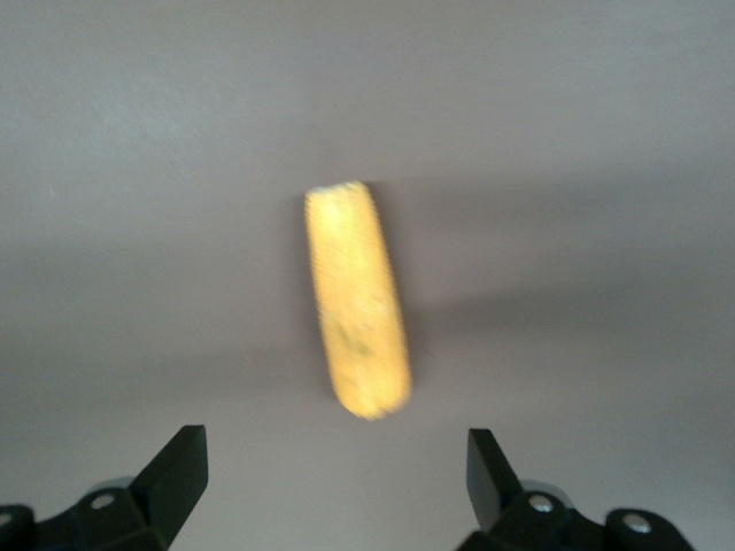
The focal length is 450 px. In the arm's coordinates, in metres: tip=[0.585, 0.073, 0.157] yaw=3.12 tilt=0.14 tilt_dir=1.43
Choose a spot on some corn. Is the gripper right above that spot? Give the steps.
Corn: at (363, 338)
Spot straight below the gripper: (353, 330)
Gap right in the image ≈ 0.005 m
Gap up in the image ≈ -0.006 m
Image right, in the arm's axes = (cos(yaw), sin(yaw)) = (cos(3.12), sin(3.12)) = (-1.000, 0.022)
Image up, in the arm's axes = (-sin(yaw), cos(yaw)) = (-0.022, -1.000)
Move = gap right × image right + gap up × image up = 0.005 × (-1.000, 0.022) + (-0.006) × (-0.022, -1.000) = (-0.005, 0.006) m
Goal = tip + move = (0.585, 0.073) + (-0.005, 0.006) = (0.580, 0.079) m
Distance to move = √((-0.005)² + 0.006²) = 0.008 m
Lined up (within 0.02 m)? 0.008 < 0.02, so yes
